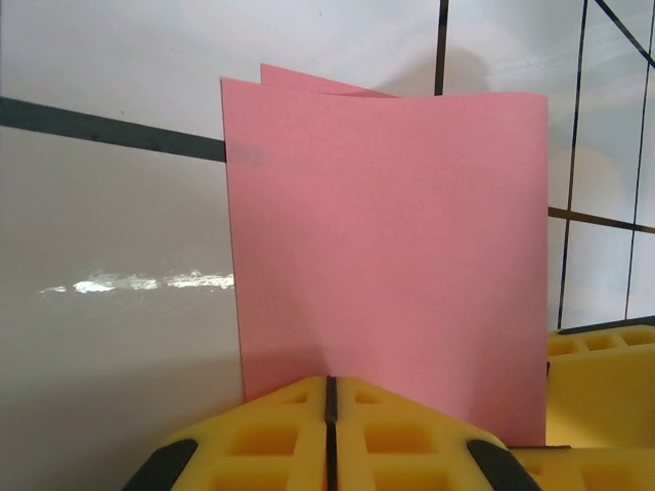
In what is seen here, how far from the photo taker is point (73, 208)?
62 millimetres

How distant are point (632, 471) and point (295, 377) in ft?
0.238

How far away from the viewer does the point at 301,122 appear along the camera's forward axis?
0.287 feet

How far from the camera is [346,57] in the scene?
94mm

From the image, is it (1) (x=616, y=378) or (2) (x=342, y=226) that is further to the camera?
(1) (x=616, y=378)

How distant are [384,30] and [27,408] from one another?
10.7 centimetres

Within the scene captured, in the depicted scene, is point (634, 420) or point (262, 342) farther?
point (634, 420)

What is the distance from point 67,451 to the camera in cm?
6.4

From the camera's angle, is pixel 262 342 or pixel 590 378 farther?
pixel 590 378

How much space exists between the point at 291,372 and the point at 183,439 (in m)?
0.029

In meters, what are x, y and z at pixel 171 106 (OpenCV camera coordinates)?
(-0.027, -0.025, 0.070)

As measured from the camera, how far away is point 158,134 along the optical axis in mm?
69

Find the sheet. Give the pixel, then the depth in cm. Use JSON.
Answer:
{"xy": [389, 235], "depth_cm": 10.5}

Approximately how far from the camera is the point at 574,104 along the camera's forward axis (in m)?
0.176

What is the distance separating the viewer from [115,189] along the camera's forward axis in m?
0.066

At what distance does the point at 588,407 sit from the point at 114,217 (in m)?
0.142

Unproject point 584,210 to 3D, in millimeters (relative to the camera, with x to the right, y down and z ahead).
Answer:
(124, -18, 192)

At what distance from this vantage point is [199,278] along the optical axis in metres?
0.076
